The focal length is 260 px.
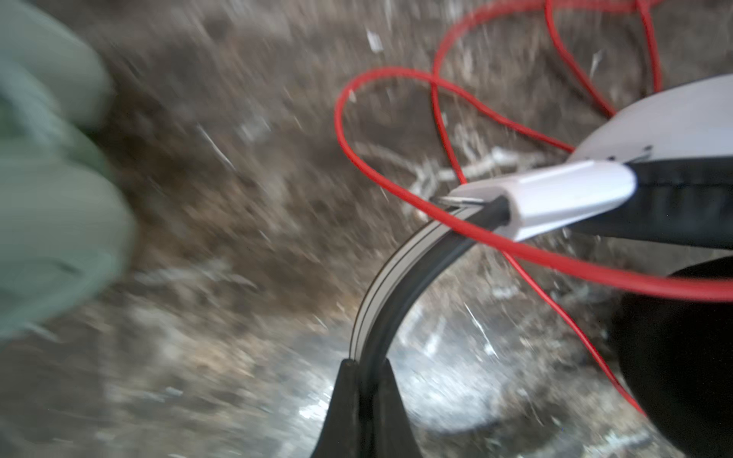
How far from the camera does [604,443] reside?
0.507 feet

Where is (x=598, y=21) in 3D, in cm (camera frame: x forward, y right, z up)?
(15.7, 14.4, 11.9)

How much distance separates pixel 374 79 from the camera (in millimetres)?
146

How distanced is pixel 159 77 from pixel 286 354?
15.5 centimetres

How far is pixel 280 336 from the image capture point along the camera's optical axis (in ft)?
0.461

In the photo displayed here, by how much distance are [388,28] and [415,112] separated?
0.048m

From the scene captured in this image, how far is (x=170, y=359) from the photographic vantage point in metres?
0.136

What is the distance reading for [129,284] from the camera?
0.443 feet

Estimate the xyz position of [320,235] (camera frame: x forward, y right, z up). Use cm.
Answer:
(14.3, -2.4, -0.3)

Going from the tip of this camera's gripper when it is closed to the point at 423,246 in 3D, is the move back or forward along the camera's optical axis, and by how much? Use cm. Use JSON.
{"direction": "back", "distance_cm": 1.7}

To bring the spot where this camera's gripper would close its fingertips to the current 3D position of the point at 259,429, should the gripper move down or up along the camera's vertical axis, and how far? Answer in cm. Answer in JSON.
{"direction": "down", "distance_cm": 5.1}

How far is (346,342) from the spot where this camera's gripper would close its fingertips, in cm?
5.0

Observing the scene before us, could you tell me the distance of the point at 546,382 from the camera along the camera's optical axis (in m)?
0.152

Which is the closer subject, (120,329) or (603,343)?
(120,329)

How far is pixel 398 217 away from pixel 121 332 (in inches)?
6.22

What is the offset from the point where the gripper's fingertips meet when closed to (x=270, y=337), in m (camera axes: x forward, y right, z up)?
(0.046, -0.050, -0.005)

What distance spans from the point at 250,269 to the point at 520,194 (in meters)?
0.129

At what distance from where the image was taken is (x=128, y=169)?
0.445 ft

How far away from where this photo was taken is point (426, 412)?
146 millimetres

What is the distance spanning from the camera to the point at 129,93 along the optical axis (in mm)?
136

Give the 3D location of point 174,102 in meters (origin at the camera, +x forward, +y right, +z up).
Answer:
(0.138, -0.101, 0.063)

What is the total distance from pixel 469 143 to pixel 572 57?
0.083 meters

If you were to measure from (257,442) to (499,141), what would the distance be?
209mm
